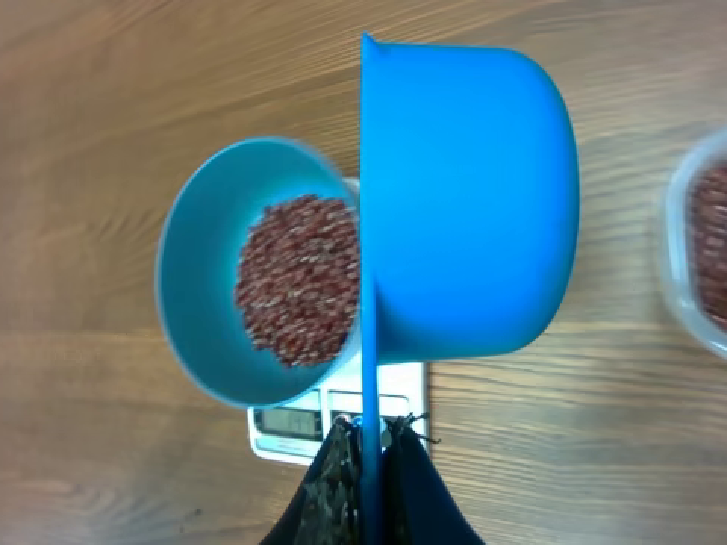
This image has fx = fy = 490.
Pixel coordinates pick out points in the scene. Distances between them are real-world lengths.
(1) How much distance lies between the point at (306, 520) and the point at (583, 379), point to point?
Solution: 0.288 metres
(2) Judging from the image, how far is the point at (299, 311) from the point at (124, 289)?
Solution: 0.269 metres
(3) Work out how far the point at (335, 144) is from the camera's viewpoint.
Solution: 0.405 metres
(4) Guess how far the point at (645, 182) is from the lens.
Solution: 0.293 metres
(5) depth of the point at (583, 379)
Solution: 0.304 metres
(6) How long would a straight line from the point at (335, 144) to the point at (645, 182) be?
Solution: 0.231 metres
(7) What depth would a depth sensor at the camera report for the point at (299, 311)?
Solution: 0.341 metres
(8) How far is the point at (124, 289) from where the picture was taken?
Solution: 0.518 metres
